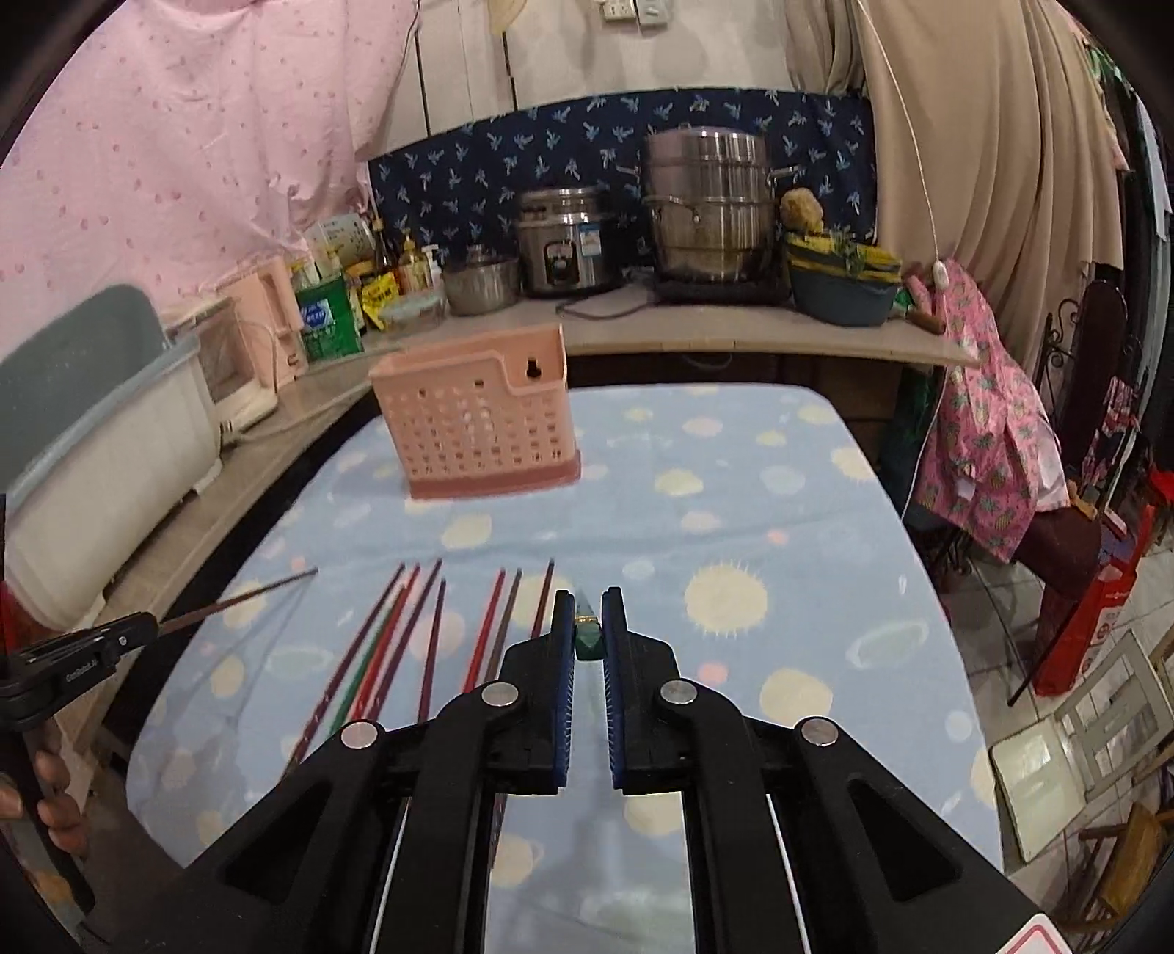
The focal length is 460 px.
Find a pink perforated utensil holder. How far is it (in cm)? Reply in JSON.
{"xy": [478, 409], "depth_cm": 40.1}
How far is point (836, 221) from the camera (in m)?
0.868
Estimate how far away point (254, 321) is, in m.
0.608
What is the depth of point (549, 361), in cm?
43.2
